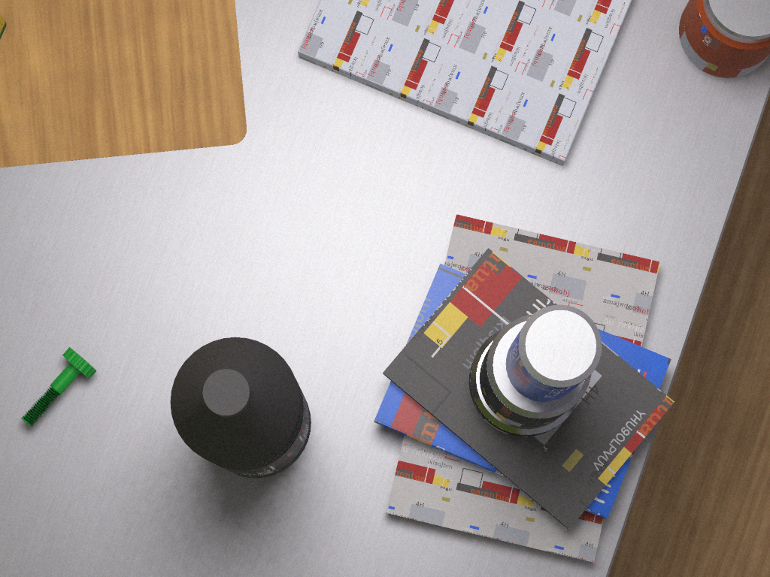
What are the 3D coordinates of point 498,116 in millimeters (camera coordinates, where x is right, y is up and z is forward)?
(92, 138, 1574)

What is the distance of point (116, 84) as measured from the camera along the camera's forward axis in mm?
1598

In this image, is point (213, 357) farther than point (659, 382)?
No

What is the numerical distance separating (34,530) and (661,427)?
2.859 feet

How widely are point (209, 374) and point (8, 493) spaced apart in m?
0.340

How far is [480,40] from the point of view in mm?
1582

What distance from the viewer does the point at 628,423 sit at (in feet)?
4.968

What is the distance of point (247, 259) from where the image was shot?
5.184 ft

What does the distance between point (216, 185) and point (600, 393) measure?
353 mm

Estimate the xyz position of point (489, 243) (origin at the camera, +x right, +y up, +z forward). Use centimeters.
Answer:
(8.4, 3.6, 156.3)

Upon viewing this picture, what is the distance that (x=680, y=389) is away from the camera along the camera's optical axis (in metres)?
2.199

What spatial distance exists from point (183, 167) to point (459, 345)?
272 mm

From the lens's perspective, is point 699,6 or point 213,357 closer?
point 213,357

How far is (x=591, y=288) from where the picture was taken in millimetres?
1559

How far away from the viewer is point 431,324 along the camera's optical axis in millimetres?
1524

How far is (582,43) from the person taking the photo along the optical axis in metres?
1.582

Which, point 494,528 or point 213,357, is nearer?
point 213,357

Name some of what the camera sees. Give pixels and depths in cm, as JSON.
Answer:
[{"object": "bolt", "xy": [59, 385], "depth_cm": 154.6}, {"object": "bottle", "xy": [241, 407], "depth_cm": 125.3}]
